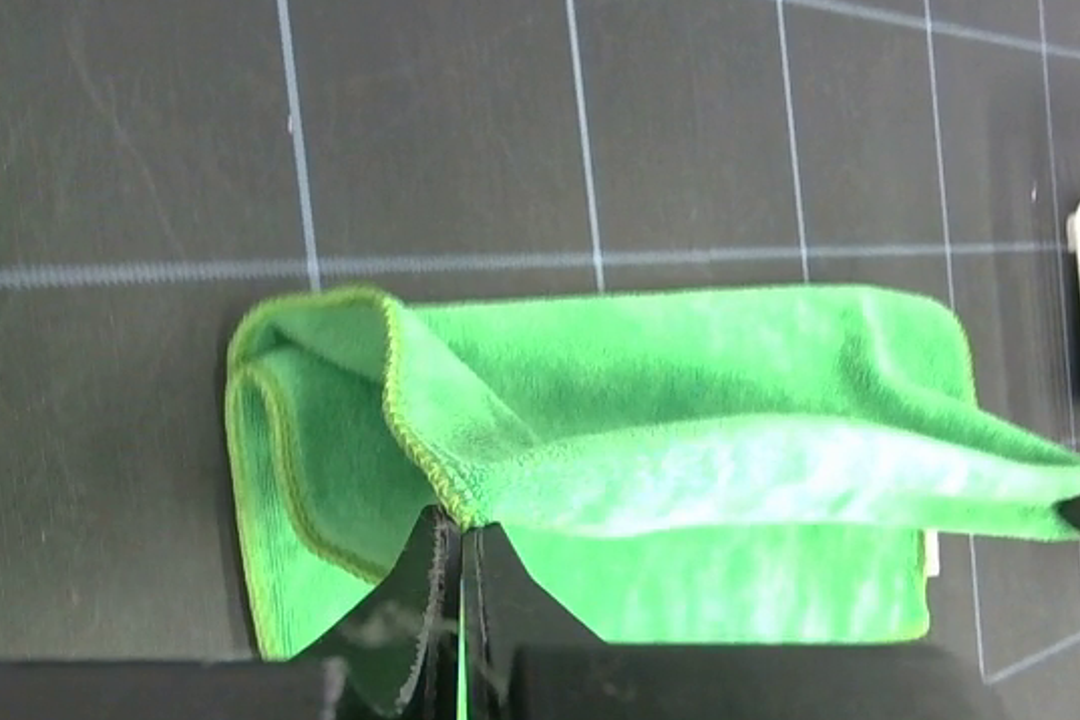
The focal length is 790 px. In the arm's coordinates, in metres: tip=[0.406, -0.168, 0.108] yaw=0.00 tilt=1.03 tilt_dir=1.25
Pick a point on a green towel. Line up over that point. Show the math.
Green towel: at (721, 467)
Going straight down, the gripper lands at: (335, 517)
Gap right in the picture: about 0.067 m
Gap up in the picture: about 0.012 m
Picture right, in the arm's axes = (cos(yaw), sin(yaw)) = (cos(0.00), sin(0.00)) = (1.000, 0.000)
Picture up, in the arm's axes = (-sin(yaw), cos(yaw)) = (0.000, 1.000)
Move = gap right * picture right + gap up * picture up = 0.067 * (1.000, 0.000) + 0.012 * (0.000, 1.000) = (0.067, 0.012) m
New position = tip + move = (0.406, -0.168) + (0.067, 0.012) = (0.473, -0.156) m
Length of the move = sqrt(0.067^2 + 0.012^2) = 0.068 m
Lined up before the move (within 0.02 m)? 0.068 >= 0.02, so no
